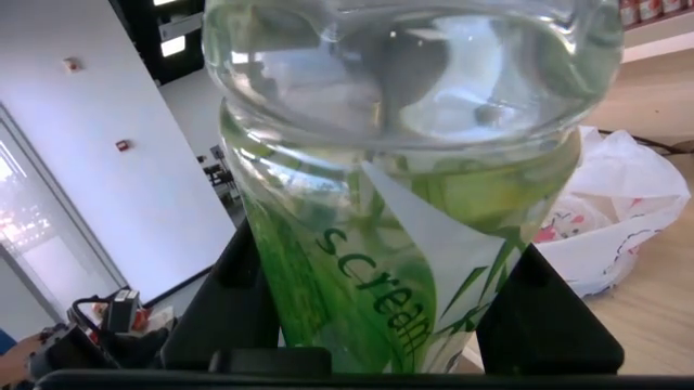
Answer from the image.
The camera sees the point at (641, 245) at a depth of 38.0 cm.
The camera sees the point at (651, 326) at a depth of 29.6 cm.
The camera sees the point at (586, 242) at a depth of 33.9 cm.
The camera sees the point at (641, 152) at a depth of 35.8 cm.
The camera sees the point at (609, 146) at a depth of 38.1 cm.
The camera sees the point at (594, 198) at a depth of 42.6 cm.
